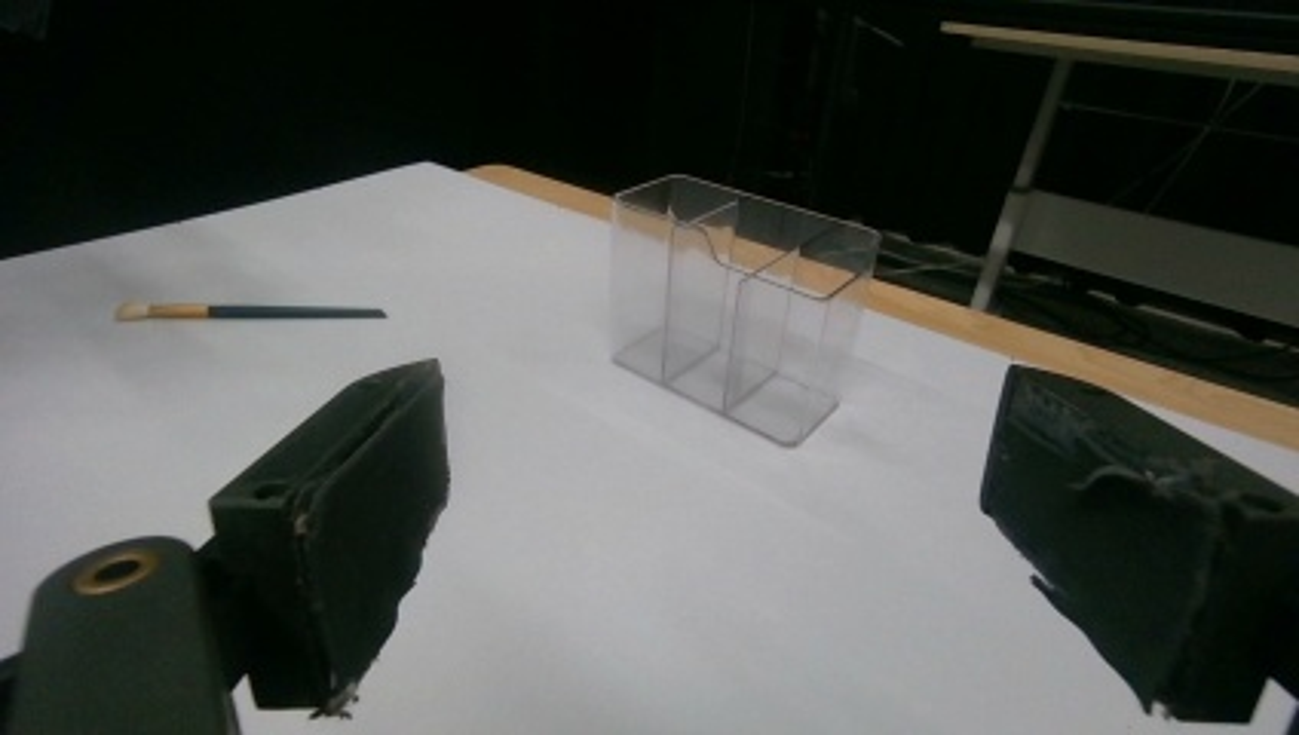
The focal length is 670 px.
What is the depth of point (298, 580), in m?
0.061
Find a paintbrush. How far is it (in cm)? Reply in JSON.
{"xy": [133, 310], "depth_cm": 42.0}
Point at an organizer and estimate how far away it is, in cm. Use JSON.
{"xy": [773, 304], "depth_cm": 30.9}
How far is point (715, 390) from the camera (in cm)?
35.6
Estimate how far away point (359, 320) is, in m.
0.429
